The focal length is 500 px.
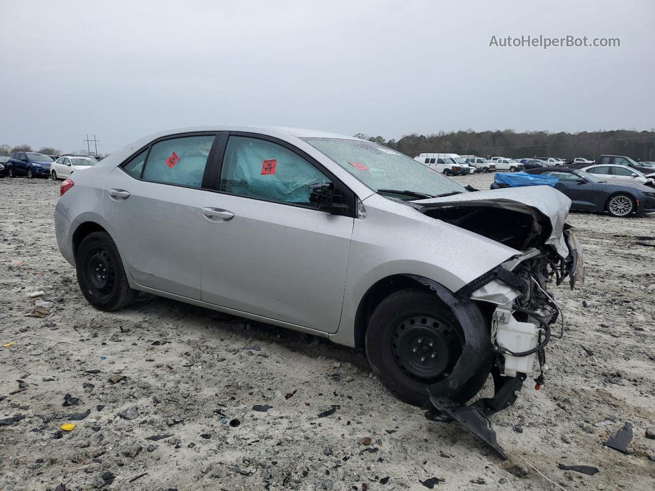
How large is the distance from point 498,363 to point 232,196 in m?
2.16

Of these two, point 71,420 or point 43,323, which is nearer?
point 71,420

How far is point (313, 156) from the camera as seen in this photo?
3.51 m

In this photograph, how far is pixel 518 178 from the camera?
1716cm

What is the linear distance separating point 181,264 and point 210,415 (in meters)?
1.38

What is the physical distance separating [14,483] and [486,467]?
2289 mm

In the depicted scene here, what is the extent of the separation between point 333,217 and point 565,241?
1830 mm

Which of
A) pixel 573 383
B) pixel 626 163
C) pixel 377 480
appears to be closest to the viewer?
pixel 377 480

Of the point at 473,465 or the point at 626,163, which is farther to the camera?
the point at 626,163

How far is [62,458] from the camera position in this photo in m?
2.54

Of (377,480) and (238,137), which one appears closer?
(377,480)

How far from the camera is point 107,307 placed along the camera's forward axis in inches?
180

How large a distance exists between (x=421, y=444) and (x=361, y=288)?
0.97 meters

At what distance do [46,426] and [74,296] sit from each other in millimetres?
2575

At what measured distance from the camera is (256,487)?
93.6 inches

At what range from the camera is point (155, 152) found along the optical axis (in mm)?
4363

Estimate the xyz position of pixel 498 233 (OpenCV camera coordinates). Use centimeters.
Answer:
(114, -8, 338)

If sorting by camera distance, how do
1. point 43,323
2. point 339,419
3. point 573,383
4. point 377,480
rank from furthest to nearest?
point 43,323
point 573,383
point 339,419
point 377,480

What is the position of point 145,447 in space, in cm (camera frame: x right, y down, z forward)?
(-96, 107, 266)

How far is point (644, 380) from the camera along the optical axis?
365cm

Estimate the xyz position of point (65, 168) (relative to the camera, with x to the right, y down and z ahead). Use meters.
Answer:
(-13.91, -4.09, 26.77)

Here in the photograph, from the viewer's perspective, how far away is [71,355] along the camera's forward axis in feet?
12.3

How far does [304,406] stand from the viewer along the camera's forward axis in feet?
10.3
